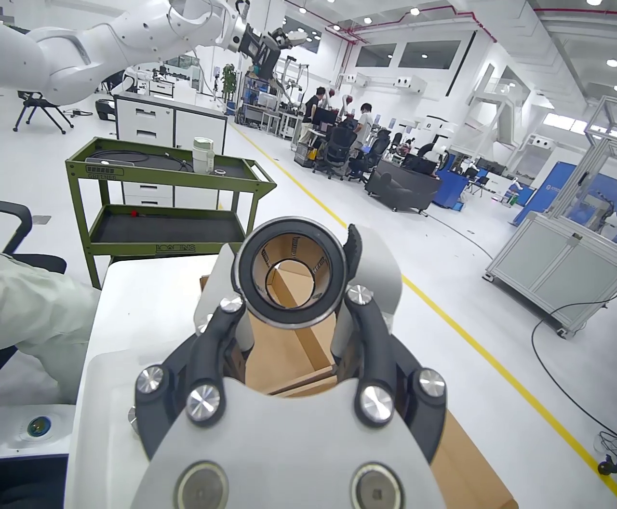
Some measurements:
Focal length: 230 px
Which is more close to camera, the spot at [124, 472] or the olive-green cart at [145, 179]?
the spot at [124, 472]
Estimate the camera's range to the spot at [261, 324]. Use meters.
0.59 metres
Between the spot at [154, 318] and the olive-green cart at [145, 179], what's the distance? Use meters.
0.52 metres
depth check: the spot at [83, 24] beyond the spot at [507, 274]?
yes
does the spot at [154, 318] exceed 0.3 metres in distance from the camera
yes
